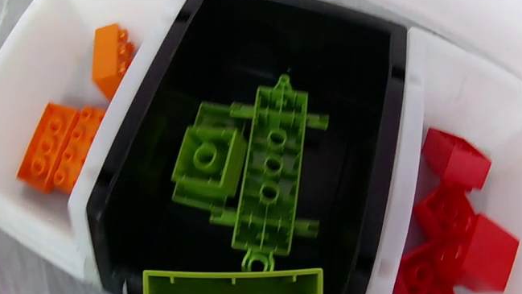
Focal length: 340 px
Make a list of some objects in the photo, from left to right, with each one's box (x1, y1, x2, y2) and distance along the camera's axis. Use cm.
- orange toy brick: [18, 103, 79, 193], 21.9 cm
- orange toy brick: [53, 107, 105, 194], 21.4 cm
- orange toy brick: [92, 24, 134, 101], 21.7 cm
- red toy brick: [413, 184, 475, 241], 17.0 cm
- red toy brick: [422, 128, 491, 189], 16.0 cm
- red toy brick: [433, 239, 467, 286], 14.4 cm
- red toy brick: [457, 214, 520, 292], 12.8 cm

